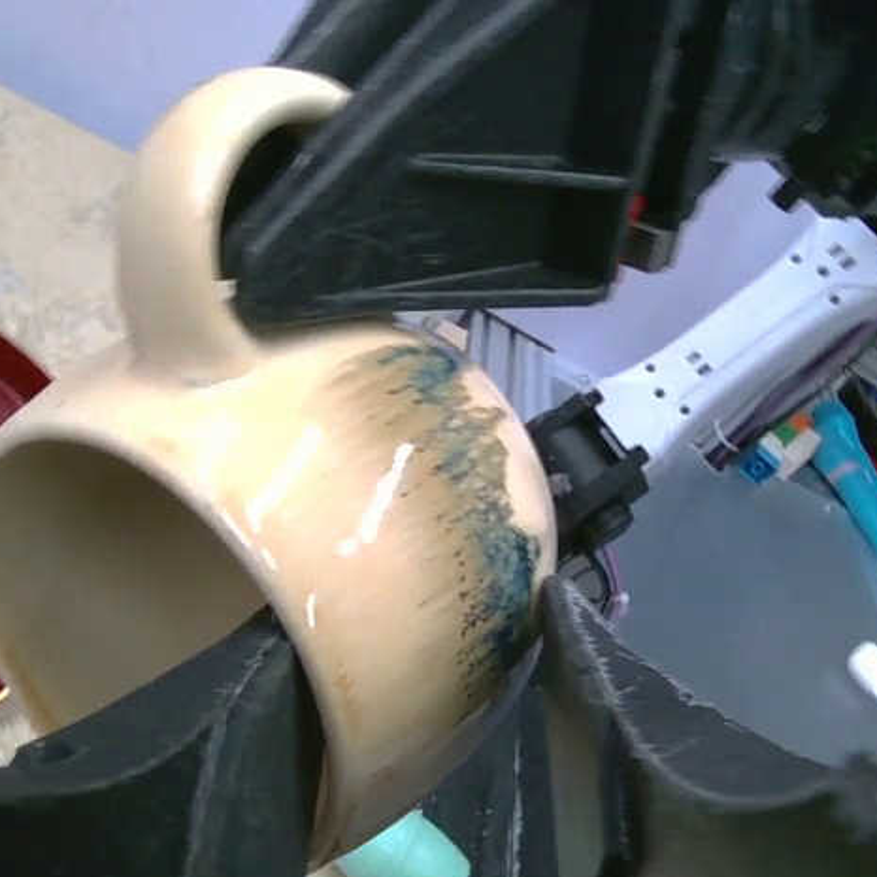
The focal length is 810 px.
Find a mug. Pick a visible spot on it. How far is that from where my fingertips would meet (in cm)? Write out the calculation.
Where the fingertips would meet: at (436, 593), depth ≈ 14.8 cm
Mug: at (293, 470), depth ≈ 11.3 cm
Ahead = object depth − fingertip depth = 11.3 − 14.8 = -3.5 cm
Right of the fingertips ≈ -1.8 cm
Down from the fingertips ≈ -2.3 cm
Straight-line distance = √(ahead² + right² + down²) = √((-3.5)² + (-1.8)² + (-2.3)²) = 4.6 cm
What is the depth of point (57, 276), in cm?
55.4
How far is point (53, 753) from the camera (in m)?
0.072
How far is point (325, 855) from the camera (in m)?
0.122
